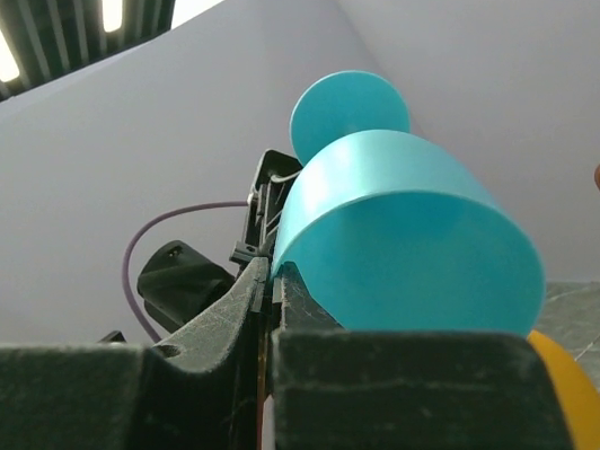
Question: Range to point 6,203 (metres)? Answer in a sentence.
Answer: It's 0.77 m away.

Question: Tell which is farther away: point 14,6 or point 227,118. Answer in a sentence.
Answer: I'd go with point 14,6.

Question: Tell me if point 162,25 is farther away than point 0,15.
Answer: yes

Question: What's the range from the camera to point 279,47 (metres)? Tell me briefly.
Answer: Roughly 0.93 m.

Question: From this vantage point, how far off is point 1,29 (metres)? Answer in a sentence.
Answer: It's about 2.42 m away.

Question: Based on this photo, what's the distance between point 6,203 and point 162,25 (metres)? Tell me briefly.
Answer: Straight line: 2.99 m.

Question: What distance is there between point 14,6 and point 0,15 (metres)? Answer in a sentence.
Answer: The distance is about 0.09 m.

